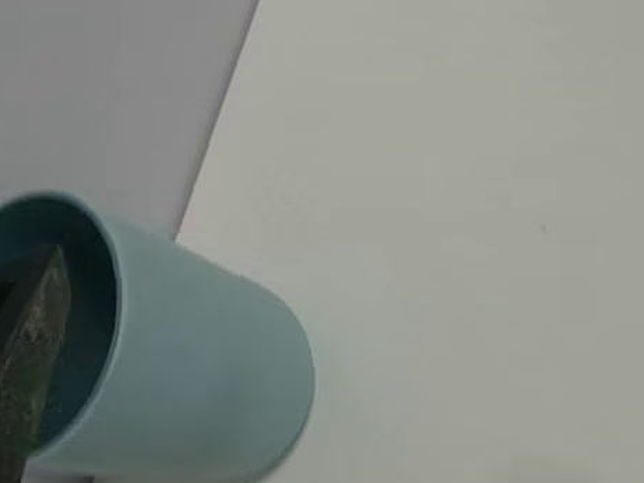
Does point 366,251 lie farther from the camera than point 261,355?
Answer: Yes
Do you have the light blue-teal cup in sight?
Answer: Yes
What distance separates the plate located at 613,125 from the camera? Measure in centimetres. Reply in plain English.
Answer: This image doesn't seem to have a plate in it.
